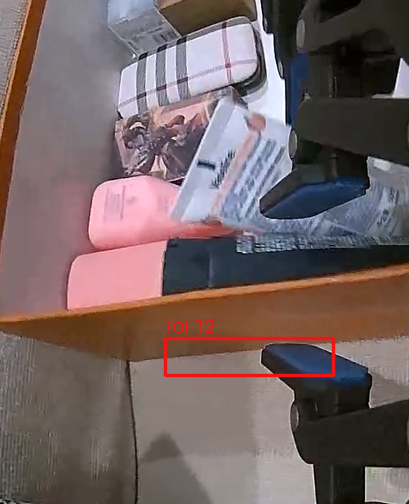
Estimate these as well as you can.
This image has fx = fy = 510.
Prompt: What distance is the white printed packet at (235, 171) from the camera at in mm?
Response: 184

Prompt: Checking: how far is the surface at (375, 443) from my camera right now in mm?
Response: 72

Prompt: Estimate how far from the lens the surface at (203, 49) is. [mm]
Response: 326

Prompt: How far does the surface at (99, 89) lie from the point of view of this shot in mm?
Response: 324

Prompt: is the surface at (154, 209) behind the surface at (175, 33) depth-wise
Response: No.

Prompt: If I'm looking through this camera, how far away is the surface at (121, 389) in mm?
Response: 288

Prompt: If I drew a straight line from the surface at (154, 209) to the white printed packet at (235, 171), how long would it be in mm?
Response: 101

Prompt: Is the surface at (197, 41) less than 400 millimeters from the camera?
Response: Yes.

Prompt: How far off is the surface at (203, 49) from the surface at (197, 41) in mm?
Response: 9

